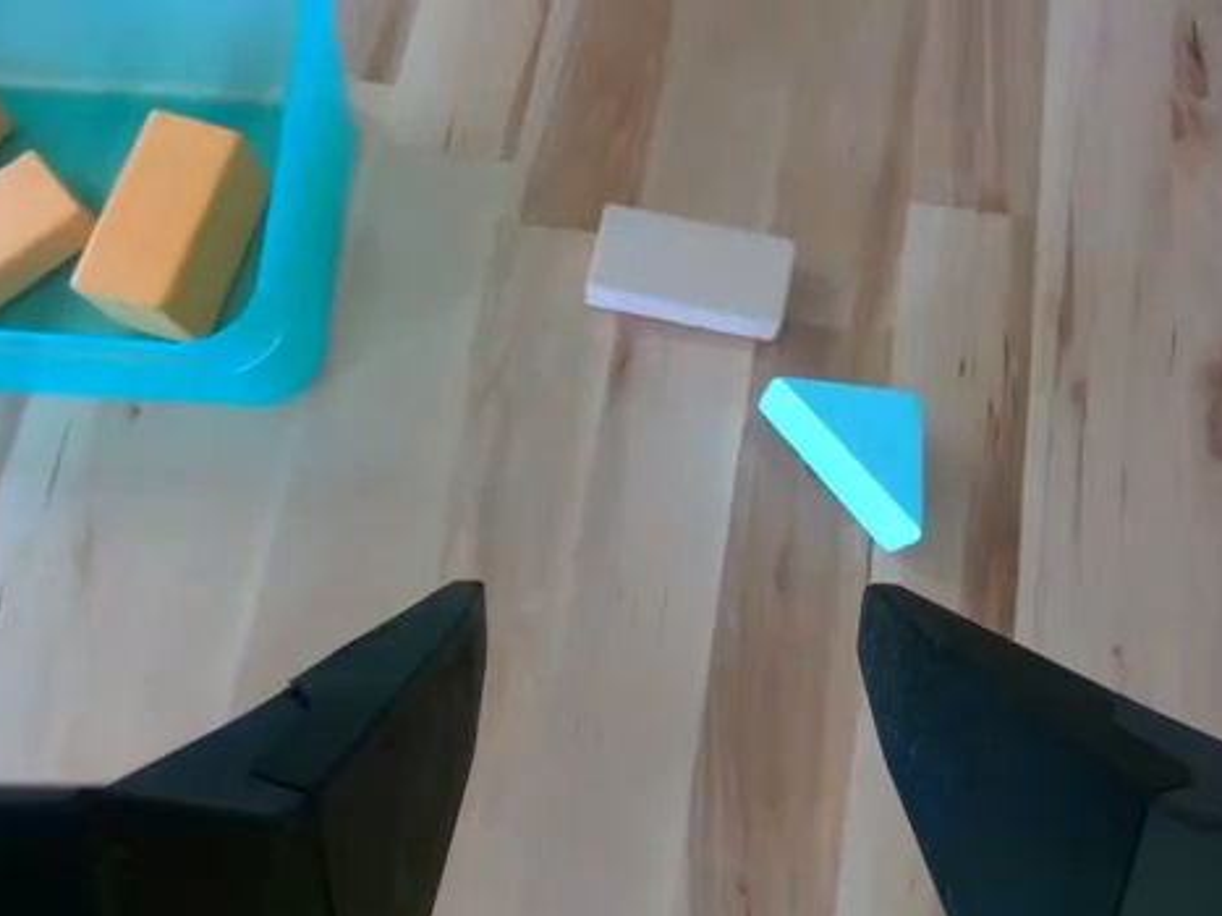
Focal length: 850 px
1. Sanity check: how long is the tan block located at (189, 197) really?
6cm
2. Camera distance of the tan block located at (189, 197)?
25cm
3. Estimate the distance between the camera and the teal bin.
28cm
